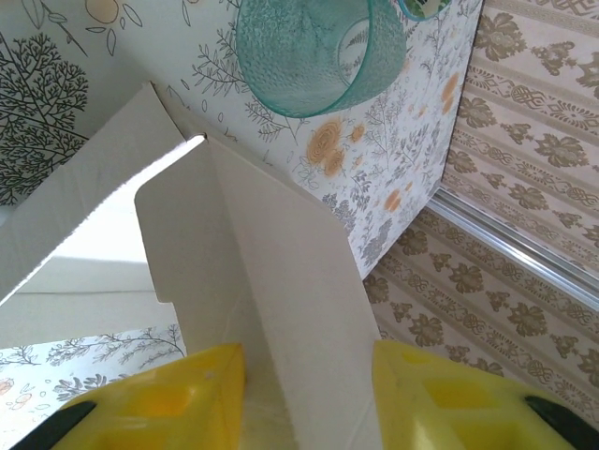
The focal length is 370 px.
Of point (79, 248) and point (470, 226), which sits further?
point (470, 226)

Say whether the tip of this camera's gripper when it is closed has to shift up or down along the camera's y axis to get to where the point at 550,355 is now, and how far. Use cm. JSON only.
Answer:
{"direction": "down", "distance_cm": 21.1}

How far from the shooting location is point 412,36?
1.120 ft

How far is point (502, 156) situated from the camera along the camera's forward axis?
61.1 cm

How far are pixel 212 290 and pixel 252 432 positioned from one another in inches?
1.63

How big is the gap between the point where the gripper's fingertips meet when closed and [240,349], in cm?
1.8

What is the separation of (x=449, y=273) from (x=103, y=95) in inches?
29.95

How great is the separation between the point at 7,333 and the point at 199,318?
0.465 feet

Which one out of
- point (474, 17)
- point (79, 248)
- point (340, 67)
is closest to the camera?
point (79, 248)

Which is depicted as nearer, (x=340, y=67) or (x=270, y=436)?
(x=270, y=436)

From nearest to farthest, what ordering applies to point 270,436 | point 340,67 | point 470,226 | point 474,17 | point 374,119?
point 270,436 → point 340,67 → point 374,119 → point 474,17 → point 470,226

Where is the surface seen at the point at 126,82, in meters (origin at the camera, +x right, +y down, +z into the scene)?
(-0.082, -0.067, 0.169)

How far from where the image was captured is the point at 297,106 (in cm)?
20.4

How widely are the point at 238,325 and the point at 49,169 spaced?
0.126m

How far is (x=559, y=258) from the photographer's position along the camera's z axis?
2.359 ft

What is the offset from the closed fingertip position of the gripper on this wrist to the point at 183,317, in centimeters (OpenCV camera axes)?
(-3.9, -0.5, 2.1)

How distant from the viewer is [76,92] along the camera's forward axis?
0.510 ft

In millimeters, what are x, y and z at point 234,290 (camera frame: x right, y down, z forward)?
(-21, 19, 110)

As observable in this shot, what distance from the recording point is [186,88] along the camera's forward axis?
7.67 inches

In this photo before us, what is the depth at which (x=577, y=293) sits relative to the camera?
70.9 cm

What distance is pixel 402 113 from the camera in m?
0.428

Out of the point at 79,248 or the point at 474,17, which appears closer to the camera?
the point at 79,248

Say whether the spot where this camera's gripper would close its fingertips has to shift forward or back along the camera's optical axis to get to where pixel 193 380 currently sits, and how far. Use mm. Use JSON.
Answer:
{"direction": "back", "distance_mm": 22}

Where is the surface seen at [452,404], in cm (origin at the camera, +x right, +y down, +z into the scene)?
(3.0, 3.6, 7.3)

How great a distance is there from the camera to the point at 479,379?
0.070 m

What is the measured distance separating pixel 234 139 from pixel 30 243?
0.437 feet

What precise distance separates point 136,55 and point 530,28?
0.448 meters
